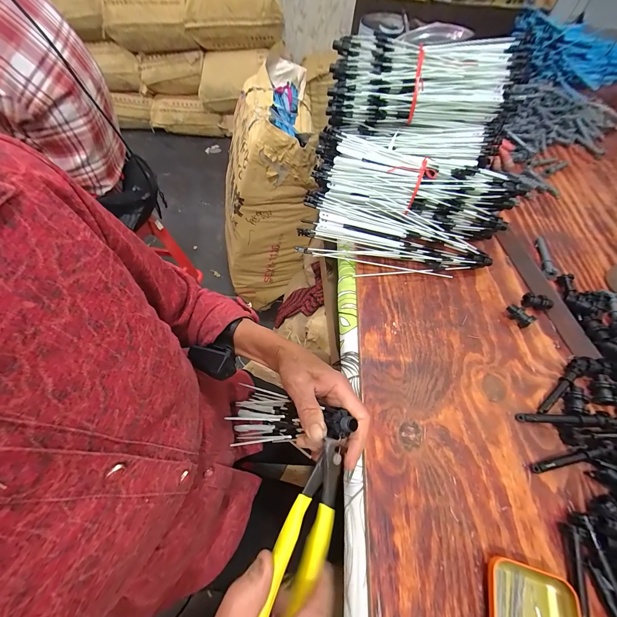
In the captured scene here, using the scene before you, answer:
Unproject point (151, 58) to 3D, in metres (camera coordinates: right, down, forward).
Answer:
(-1.088, -1.736, 1.892)

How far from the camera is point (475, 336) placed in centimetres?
41.0

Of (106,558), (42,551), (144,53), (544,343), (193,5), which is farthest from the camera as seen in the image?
(144,53)

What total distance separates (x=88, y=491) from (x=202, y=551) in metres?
0.372

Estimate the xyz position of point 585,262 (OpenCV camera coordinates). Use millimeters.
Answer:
(523, -86, 514)

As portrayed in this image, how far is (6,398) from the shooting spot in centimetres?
13.5

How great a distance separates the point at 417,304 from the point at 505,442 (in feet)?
0.691

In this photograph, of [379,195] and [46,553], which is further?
[379,195]

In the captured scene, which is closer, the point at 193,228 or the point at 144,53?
the point at 193,228

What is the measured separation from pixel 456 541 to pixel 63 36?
3.764 ft

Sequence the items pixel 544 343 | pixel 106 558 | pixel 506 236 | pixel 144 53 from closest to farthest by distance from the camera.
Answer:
pixel 106 558 < pixel 544 343 < pixel 506 236 < pixel 144 53

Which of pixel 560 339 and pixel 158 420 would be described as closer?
pixel 158 420

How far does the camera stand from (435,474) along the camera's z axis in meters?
0.317

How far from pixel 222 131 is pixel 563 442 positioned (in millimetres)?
2621

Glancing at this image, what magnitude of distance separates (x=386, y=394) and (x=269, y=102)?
2.747ft

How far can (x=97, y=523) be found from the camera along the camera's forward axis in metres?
0.175

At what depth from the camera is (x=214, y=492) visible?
367 millimetres

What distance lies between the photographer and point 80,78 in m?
0.615

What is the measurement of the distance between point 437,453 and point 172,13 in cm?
260.8

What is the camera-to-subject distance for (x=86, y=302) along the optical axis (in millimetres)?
180

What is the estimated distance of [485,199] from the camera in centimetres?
43.8

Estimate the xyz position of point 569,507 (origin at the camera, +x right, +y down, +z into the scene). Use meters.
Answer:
(0.293, 0.224, 0.306)

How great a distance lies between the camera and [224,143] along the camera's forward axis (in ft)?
7.139
